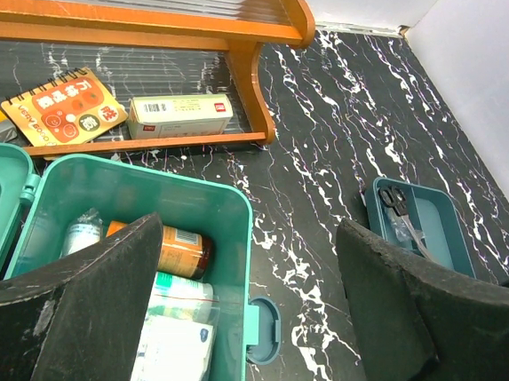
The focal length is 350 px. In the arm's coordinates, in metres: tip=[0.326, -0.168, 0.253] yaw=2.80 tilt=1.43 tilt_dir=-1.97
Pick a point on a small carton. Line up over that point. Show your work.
Small carton: at (197, 114)
Spot straight below the gripper: (169, 305)
Error right in the image ≈ 0.005 m
Error up in the image ≈ 0.214 m
Image right, in the arm's axes = (cos(yaw), sin(yaw)) = (cos(2.80), sin(2.80)) = (-0.942, 0.335)
Image up, in the arm's axes = (-sin(yaw), cos(yaw)) = (-0.335, -0.942)
Move = error right × image right + error up × image up = 0.005 × (-0.942, 0.335) + 0.214 × (-0.335, -0.942) = (-0.076, -0.200) m
Goal = tip + move = (0.326, -0.168) + (-0.076, -0.200) = (0.250, -0.368) m
Distance to move = √((-0.076)² + (-0.200)²) = 0.214 m
Already lined up (within 0.02 m)? 0.214 ≥ 0.02, so no
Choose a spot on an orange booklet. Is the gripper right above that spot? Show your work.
Orange booklet: at (71, 109)
Spot straight below the gripper: (169, 305)
Error right in the image ≈ -0.128 m
Error up in the image ≈ 0.209 m
Image right, in the arm's axes = (cos(yaw), sin(yaw)) = (cos(2.80), sin(2.80)) = (-0.942, 0.335)
Image up, in the arm's axes = (-sin(yaw), cos(yaw)) = (-0.335, -0.942)
Move = error right × image right + error up × image up = -0.128 × (-0.942, 0.335) + 0.209 × (-0.335, -0.942) = (0.051, -0.240) m
Goal = tip + move = (0.326, -0.168) + (0.051, -0.240) = (0.377, -0.408) m
Distance to move = √(0.051² + (-0.240)²) = 0.245 m
Lined up (within 0.02 m)? 0.245 ≥ 0.02, so no
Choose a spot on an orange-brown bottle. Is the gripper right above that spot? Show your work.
Orange-brown bottle: at (187, 250)
Spot straight below the gripper: (169, 305)
Error right in the image ≈ 0.013 m
Error up in the image ≈ 0.055 m
Image right, in the arm's axes = (cos(yaw), sin(yaw)) = (cos(2.80), sin(2.80)) = (-0.942, 0.335)
Image up, in the arm's axes = (-sin(yaw), cos(yaw)) = (-0.335, -0.942)
Move = error right × image right + error up × image up = 0.013 × (-0.942, 0.335) + 0.055 × (-0.335, -0.942) = (-0.031, -0.047) m
Goal = tip + move = (0.326, -0.168) + (-0.031, -0.047) = (0.295, -0.215) m
Distance to move = √((-0.031)² + (-0.047)²) = 0.056 m
Lined up (within 0.02 m)? 0.056 ≥ 0.02, so no
